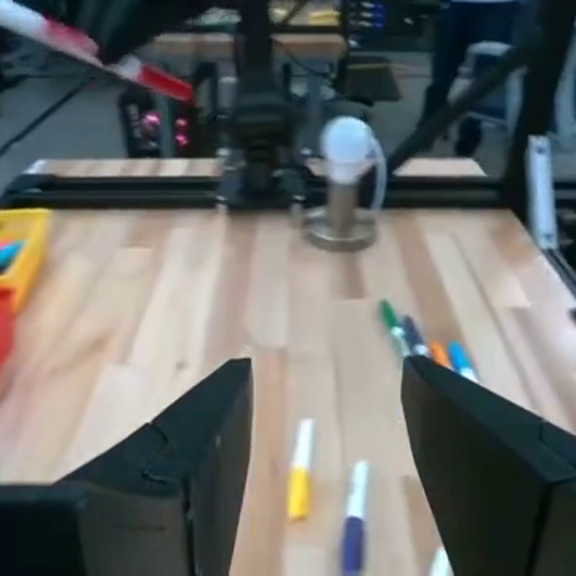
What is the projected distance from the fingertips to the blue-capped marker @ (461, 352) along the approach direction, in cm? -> 34.5 centimetres.
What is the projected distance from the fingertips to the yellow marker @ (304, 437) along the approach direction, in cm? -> 25.3 centimetres.
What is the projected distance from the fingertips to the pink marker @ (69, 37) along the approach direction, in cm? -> 17.0 centimetres.
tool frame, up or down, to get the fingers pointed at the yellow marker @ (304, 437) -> Down.
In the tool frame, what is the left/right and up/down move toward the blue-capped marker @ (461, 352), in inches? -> Right: 6.1 inches and down: 6.5 inches.
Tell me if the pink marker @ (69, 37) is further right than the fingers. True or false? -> False.
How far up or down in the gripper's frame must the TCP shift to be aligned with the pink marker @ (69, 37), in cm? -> Up: 8.6 centimetres.
